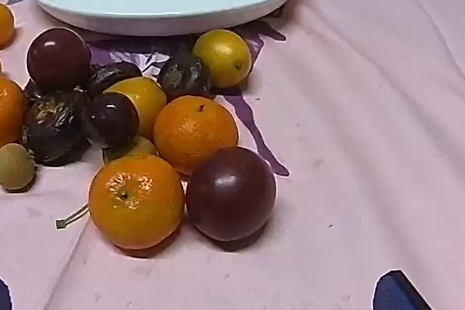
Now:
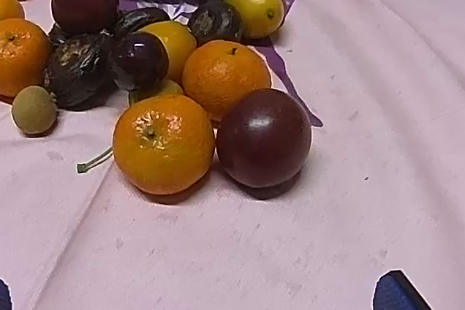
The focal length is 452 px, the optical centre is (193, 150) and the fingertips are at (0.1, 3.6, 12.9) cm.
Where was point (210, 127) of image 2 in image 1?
[180, 183]
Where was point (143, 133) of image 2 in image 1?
[116, 194]
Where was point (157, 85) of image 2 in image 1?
[129, 142]
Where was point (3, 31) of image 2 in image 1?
out of view
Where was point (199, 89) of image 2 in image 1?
[169, 146]
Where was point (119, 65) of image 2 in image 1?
[92, 125]
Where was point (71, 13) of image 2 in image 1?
[45, 70]
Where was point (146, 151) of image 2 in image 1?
[119, 211]
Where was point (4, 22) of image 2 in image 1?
out of view
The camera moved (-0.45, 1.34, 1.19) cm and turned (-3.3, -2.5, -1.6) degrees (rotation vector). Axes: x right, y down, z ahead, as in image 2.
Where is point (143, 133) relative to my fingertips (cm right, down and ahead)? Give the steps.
In image 1: (116, 194)
Lens distortion: small
Without the rotation = (116, 194) rotated by (3.3, 2.5, 1.6) degrees = (136, 166)
Disparity in y = 166 − 133 = 33 px
Pixels from centre = 166 − 150 = 16 px
Depth = (focal length × move down − pixels from centre × move ahead) / disparity = (452 × 1.34 − 16 × 1.19) / 33 = (605.68 − 19.04) / 33 = 586.64 / 33 = 17.8 cm
Right of the camera = (x − centre x) × depth / focal length = (143 − 193) × 17.8 / 452 = -2.0 cm
Down from the camera = (y − centre y) × depth / focal length = (133 − 150) × 17.8 / 452 = -0.7 cm
From the fingertips = (right, down, depth) − fingertips = (-2.0, -0.7, 17.8) − (0.1, 3.6, 12.9) = (-2.1, -4.3, 4.9) cm
Would the fingertips close on that exact spot? no
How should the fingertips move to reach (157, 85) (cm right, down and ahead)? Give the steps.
In image 1: (129, 142)
Lens distortion: small
Without the rotation = (129, 142) rotated by (3.3, 2.5, 1.6) degrees = (149, 115)
Disparity in y = 115 − 85 = 30 px
Pixels from centre = 115 − 150 = -35 px
Depth = (focal length × move down − pixels from centre × move ahead) / disparity = (452 × 1.34 − (-35) × 1.19) / 30 = (605.68 − (-41.65)) / 30 = 647.33 / 30 = 21.6 cm
Right of the camera = (x − centre x) × depth / focal length = (157 − 193) × 21.6 / 452 = -1.7 cm
Down from the camera = (y − centre y) × depth / focal length = (85 − 150) × 21.6 / 452 = -3.1 cm
From the fingertips = (right, down, depth) − fingertips = (-1.7, -3.1, 21.6) − (0.1, 3.6, 12.9) = (-1.8, -6.7, 8.7) cm
Would the fingertips close on that exact spot? no
